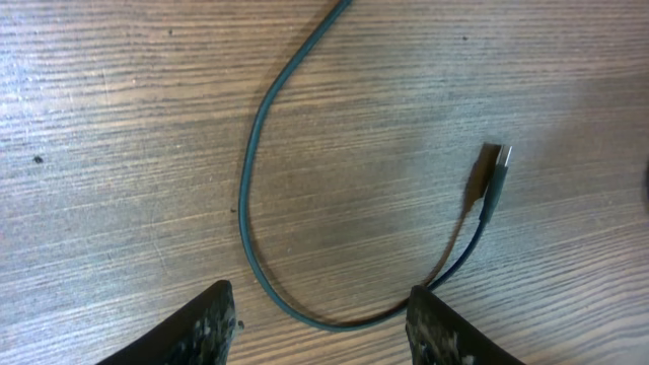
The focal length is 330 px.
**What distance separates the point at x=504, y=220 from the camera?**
Looks like 224 mm.

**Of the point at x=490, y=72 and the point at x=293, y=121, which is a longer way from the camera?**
the point at x=490, y=72

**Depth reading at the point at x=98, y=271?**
I'd estimate 154 mm.

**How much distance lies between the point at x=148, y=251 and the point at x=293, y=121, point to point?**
It comes to 95 mm.

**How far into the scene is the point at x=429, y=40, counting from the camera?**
173 mm.

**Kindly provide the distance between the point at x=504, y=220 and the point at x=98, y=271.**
approx 241 mm

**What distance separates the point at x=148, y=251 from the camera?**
Approximately 159 mm.

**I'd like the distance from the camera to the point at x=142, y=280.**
About 161 mm.

